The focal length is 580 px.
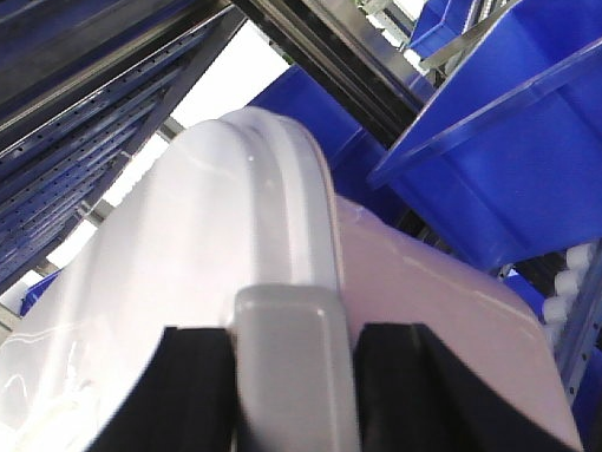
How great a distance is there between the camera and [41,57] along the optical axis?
0.468m

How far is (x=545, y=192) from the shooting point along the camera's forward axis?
0.566 meters

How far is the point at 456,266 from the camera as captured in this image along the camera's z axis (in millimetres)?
206

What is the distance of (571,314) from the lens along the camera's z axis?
569 mm

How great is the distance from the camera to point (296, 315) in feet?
0.341

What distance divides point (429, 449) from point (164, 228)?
108mm

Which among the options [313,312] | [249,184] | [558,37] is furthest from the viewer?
[558,37]

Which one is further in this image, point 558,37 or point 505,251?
point 558,37

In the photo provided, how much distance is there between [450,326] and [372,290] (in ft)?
0.133

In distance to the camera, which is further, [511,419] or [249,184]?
[249,184]

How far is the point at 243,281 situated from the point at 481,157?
50.4cm

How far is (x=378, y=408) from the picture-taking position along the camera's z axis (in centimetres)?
9.1

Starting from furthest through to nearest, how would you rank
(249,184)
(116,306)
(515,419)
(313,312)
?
(116,306) → (249,184) → (313,312) → (515,419)

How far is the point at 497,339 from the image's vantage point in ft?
0.639

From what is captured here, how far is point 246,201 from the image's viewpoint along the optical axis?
5.28 inches

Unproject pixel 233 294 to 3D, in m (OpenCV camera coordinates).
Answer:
(-0.014, 0.015, 0.125)

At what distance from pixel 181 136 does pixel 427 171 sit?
0.501m

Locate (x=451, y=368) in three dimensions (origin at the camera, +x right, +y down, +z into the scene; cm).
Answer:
(2.4, 2.3, 9.5)

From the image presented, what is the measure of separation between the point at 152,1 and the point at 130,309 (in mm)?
514

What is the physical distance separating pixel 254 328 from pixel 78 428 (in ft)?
0.307

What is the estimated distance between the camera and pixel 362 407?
9.5 centimetres

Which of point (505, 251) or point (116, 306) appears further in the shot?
point (505, 251)

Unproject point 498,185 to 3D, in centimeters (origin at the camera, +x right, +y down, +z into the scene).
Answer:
(20.0, -4.1, 59.6)
